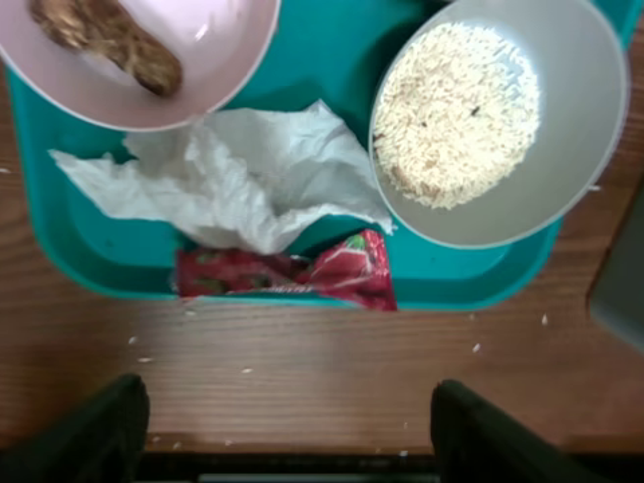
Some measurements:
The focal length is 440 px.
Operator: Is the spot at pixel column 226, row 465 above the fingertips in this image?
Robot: No
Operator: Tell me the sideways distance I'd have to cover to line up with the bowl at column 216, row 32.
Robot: Left 3.5 cm
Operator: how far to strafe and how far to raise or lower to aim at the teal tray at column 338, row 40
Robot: Right 2.4 cm and up 6.7 cm
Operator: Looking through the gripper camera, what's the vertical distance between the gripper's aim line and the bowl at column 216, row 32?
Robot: Up 7.1 cm
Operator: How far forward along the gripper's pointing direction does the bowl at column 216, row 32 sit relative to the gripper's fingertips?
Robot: Roughly 16.0 cm
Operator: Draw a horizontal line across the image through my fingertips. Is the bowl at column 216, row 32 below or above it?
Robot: Above
